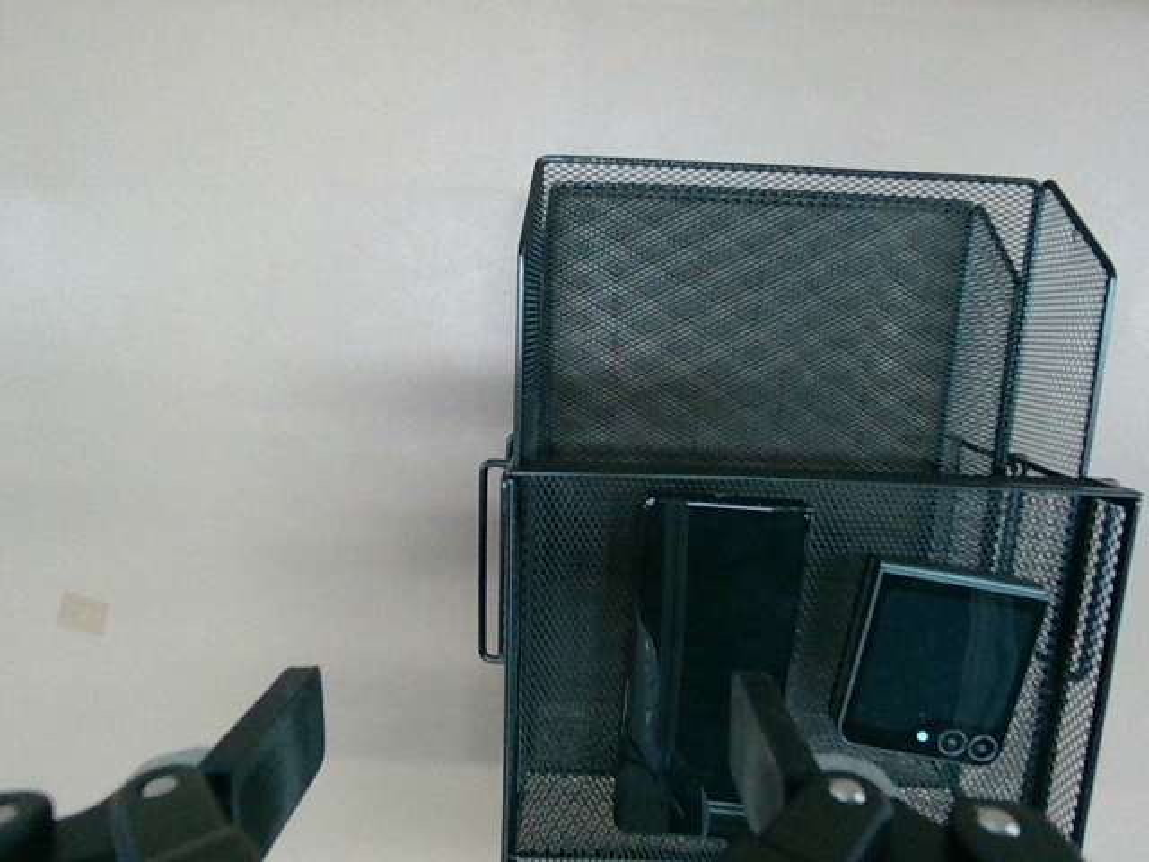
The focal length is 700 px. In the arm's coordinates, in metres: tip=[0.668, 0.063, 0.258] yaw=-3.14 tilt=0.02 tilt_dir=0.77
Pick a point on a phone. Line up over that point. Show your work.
Phone: at (930, 677)
Spot straight below the gripper: (554, 534)
Gap right in the picture: about 0.158 m
Gap up in the picture: about -0.062 m
Picture right, in the arm's axes = (cos(yaw), sin(yaw)) = (cos(-3.14), sin(-3.14)) = (-1.000, -0.002)
Picture up, in the arm's axes = (-sin(yaw), cos(yaw)) = (0.002, -1.000)
Move = gap right * picture right + gap up * picture up = 0.158 * (-1.000, -0.002) + (-0.062) * (0.002, -1.000) = (-0.158, 0.062) m
New position = tip + move = (0.668, 0.063) + (-0.158, 0.062) = (0.510, 0.125) m
Distance to move = sqrt((-0.158)^2 + 0.062^2) = 0.170 m
Lined up already (within 0.02 m)? 0.170 >= 0.02, so no
